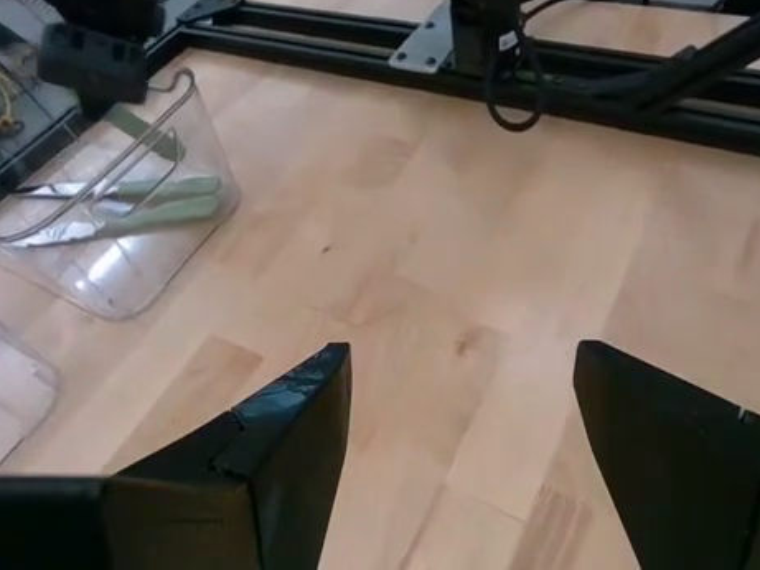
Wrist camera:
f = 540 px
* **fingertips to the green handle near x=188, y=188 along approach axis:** 0.31 metres
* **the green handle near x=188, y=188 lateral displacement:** left: 0.18 metres
